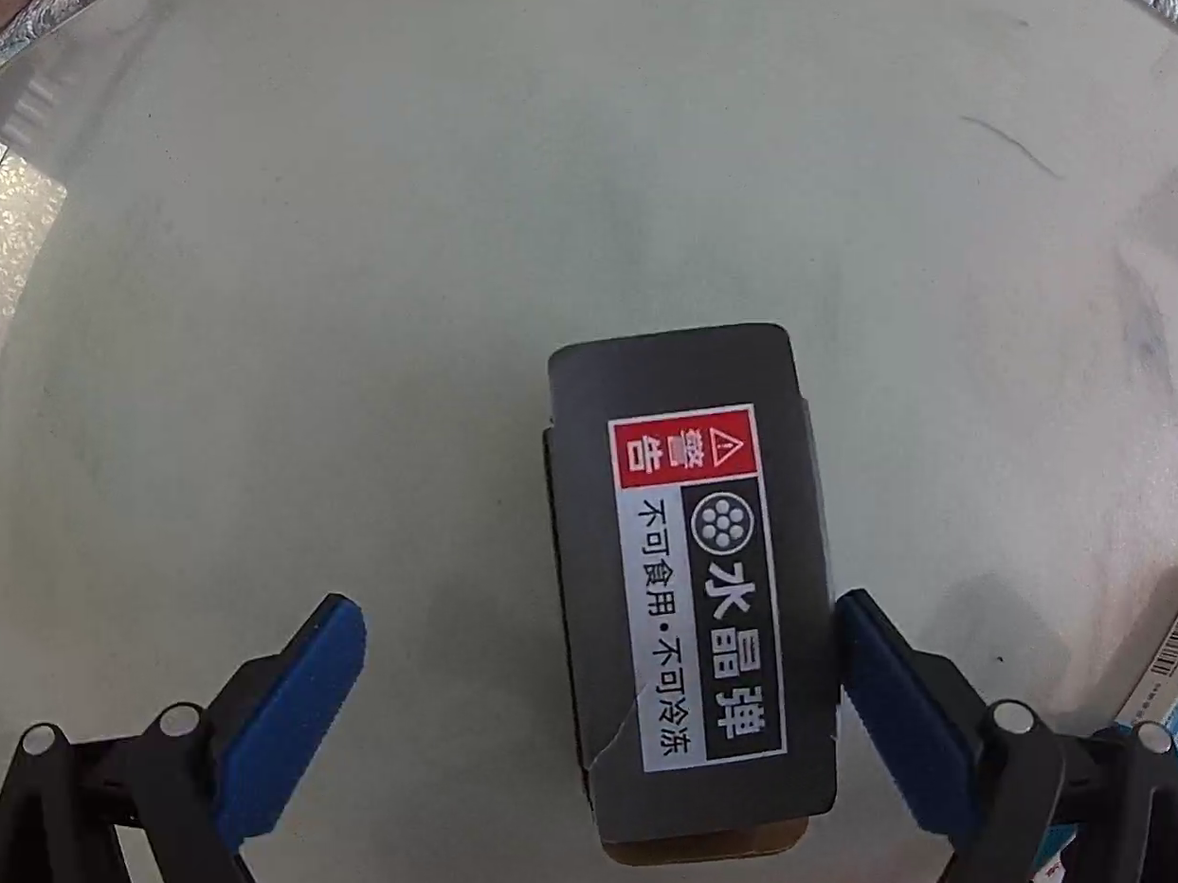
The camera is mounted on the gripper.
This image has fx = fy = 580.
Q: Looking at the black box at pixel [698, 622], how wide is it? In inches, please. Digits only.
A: 2
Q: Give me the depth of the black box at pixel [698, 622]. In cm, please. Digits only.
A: 10
